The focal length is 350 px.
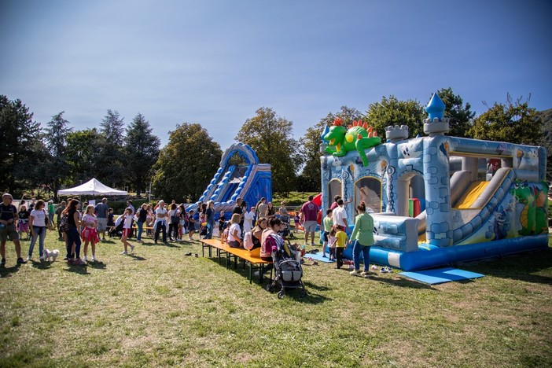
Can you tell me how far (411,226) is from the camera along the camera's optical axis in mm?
7996

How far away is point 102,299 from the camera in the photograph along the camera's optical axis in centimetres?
586

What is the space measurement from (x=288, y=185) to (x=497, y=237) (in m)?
24.8

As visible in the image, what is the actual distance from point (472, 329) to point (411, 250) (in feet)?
11.4

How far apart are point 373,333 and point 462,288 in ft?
10.1

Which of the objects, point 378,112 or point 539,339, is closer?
point 539,339

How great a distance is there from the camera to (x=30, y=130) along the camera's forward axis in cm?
3572

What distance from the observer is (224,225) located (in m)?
12.5

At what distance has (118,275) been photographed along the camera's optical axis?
757 cm

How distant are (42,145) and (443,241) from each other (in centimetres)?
4021

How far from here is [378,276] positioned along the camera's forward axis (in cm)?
757

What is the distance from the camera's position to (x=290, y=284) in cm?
623

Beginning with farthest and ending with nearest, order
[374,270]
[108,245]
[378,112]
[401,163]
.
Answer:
[378,112]
[108,245]
[401,163]
[374,270]

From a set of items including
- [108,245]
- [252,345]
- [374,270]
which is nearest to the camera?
[252,345]

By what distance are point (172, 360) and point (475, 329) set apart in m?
3.82

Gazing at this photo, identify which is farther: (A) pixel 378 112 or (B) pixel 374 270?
(A) pixel 378 112

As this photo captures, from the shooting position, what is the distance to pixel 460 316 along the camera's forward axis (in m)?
5.11

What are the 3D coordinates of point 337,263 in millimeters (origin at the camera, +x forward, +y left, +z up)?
(8445, -1472, -1904)

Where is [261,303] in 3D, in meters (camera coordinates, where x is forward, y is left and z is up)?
(5.68, 0.23, -1.92)

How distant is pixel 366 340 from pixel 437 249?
491 centimetres

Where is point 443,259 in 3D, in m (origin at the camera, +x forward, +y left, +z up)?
(8.30, -3.94, -1.78)

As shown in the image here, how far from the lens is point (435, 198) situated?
8.53 meters

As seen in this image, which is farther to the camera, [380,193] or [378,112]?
[378,112]
